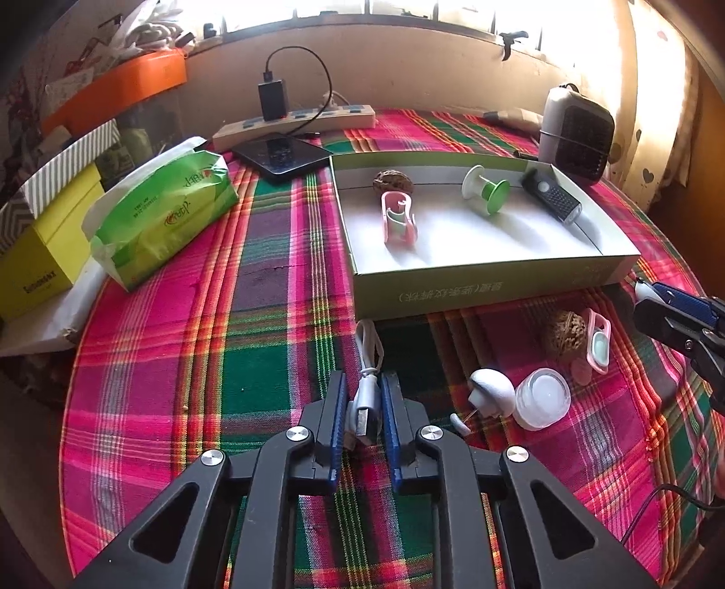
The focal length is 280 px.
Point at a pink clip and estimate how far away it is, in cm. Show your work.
Pixel: (398, 224)
Endpoints: (382, 219), (414, 217)
Apparent size = √((414 - 382)² + (219 - 217)²) = 32 px
Actual size ≈ 2.2 cm
Depth = focal length × actual size / apparent size = 280 × 2.2 / 32 = 19.2 cm
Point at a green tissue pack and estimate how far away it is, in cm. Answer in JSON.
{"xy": [147, 225], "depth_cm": 16.2}
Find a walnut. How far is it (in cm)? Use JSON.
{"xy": [386, 181], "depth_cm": 19.8}
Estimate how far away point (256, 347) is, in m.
0.141
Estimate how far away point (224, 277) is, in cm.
17.3
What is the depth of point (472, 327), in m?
0.146
